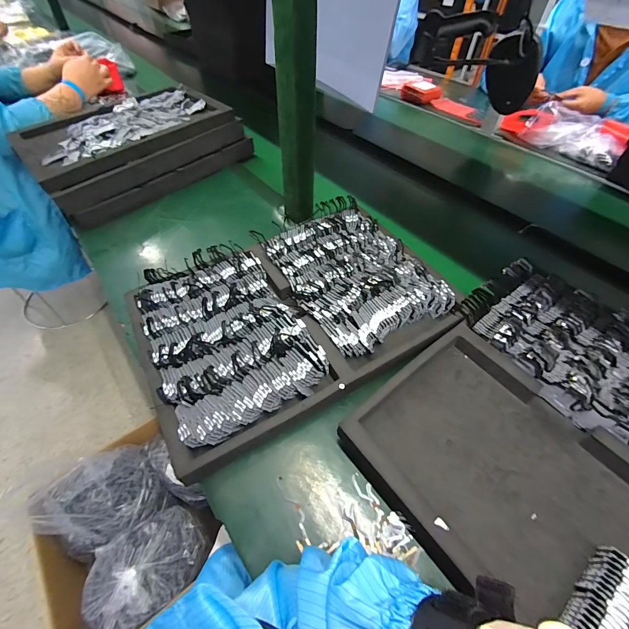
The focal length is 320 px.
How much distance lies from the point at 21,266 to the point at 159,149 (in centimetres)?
80.2

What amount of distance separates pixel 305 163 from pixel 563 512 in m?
0.566

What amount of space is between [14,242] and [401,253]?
121.0 cm

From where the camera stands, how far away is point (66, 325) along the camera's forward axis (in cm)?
132.6

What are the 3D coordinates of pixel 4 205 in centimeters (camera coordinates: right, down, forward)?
(-94.3, -33.2, 95.4)

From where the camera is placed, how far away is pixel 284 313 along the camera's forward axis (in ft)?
1.470

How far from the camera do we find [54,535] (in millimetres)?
743

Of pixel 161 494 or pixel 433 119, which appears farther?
pixel 433 119

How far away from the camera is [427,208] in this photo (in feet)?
3.492

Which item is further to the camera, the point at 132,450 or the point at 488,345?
the point at 132,450

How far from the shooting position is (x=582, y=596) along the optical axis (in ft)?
0.877

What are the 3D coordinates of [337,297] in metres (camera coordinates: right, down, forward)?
(0.033, -0.025, 0.457)

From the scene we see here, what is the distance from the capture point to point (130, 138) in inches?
26.53

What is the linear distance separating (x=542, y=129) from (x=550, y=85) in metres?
0.476

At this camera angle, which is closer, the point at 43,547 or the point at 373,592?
the point at 373,592

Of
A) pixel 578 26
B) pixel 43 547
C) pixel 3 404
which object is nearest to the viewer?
pixel 43 547

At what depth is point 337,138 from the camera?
98.7cm

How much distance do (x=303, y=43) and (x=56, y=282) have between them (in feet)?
4.198

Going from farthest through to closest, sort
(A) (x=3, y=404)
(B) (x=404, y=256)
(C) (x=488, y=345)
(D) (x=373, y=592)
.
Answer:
(A) (x=3, y=404), (B) (x=404, y=256), (C) (x=488, y=345), (D) (x=373, y=592)

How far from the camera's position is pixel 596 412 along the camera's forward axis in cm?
35.8

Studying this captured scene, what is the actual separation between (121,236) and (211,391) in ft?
1.498

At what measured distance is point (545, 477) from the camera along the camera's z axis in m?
0.343

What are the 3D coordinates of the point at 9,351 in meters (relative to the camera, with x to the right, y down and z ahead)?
(-1.231, 0.149, 1.264)
